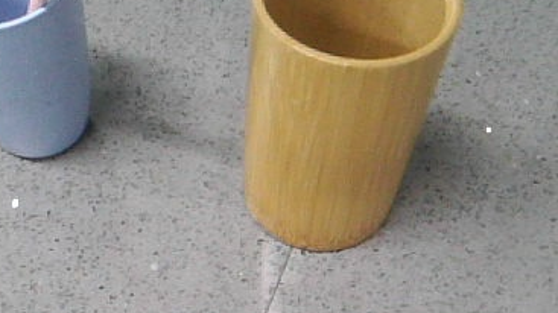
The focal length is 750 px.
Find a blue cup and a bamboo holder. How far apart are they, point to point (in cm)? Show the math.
Blue cup: pixel (15, 63), depth ≈ 33.8 cm
Bamboo holder: pixel (358, 9), depth ≈ 33.8 cm
Offset across the image ≈ 15.6 cm
Depth offset = 33.8 − 33.8 = 0.0 cm
Distance = √(offset across the image² + depth offset²) = √(15.6² + 0.0²) = 15.6 cm
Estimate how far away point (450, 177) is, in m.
0.41
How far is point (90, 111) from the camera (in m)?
0.44
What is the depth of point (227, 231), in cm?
39.1
